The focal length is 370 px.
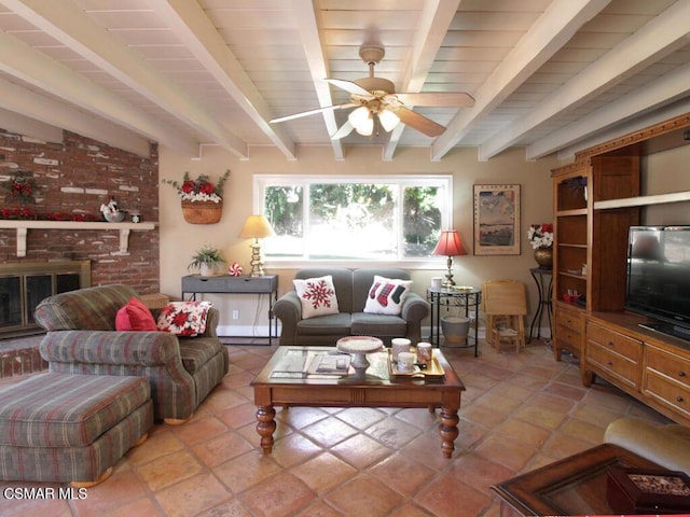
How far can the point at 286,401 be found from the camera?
83.7 inches

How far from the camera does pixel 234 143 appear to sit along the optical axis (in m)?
4.10

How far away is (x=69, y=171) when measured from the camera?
12.8ft

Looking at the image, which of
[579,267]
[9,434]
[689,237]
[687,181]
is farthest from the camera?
[579,267]

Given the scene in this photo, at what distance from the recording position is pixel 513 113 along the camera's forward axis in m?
3.43

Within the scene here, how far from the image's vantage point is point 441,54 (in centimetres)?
231

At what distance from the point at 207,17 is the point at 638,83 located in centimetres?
294

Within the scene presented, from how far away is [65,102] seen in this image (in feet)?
10.4

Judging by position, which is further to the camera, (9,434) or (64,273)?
(64,273)

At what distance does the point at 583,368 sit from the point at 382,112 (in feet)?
8.85

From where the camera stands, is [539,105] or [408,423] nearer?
[408,423]

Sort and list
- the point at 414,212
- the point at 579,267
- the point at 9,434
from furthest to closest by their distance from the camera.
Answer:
the point at 414,212 → the point at 579,267 → the point at 9,434

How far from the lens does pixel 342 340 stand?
93.8 inches

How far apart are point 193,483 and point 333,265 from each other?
305 cm

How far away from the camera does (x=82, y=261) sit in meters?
4.04

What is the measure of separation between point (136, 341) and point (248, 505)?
1.22 meters

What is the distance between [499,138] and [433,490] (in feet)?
11.3

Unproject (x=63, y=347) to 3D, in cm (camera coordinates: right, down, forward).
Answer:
(-177, 56, 232)

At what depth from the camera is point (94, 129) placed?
3520mm

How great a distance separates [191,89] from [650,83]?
11.1ft

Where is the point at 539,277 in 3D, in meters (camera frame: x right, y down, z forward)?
(2.42, 0.23, 4.59)

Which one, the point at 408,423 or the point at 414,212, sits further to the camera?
the point at 414,212

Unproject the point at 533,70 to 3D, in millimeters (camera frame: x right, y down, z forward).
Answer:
(1092, -1092, 2141)
